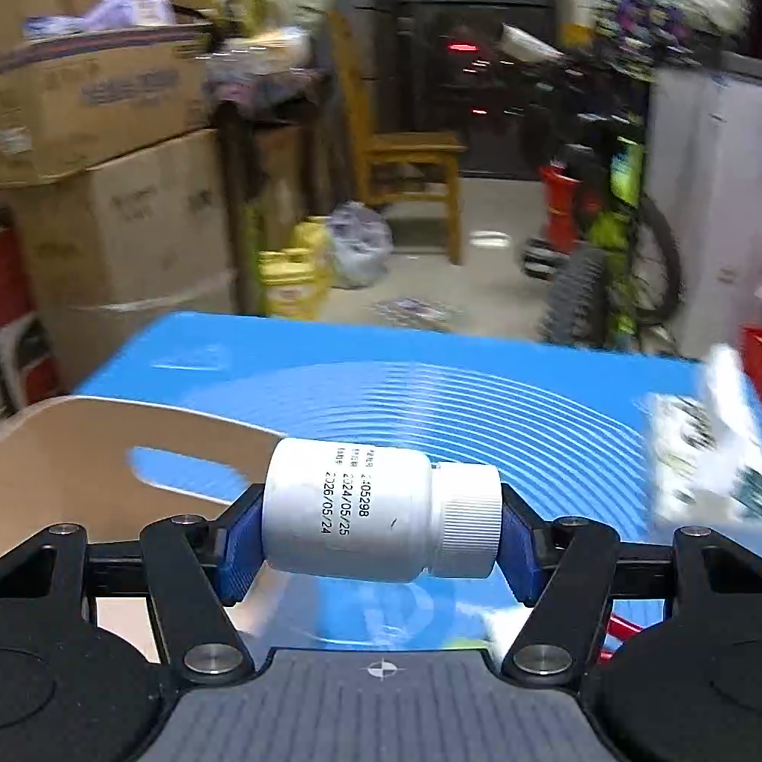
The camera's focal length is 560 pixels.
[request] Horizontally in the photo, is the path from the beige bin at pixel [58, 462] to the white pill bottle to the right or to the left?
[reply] right
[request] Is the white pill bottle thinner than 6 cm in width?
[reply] yes
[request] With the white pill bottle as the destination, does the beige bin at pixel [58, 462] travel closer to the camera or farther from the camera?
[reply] closer
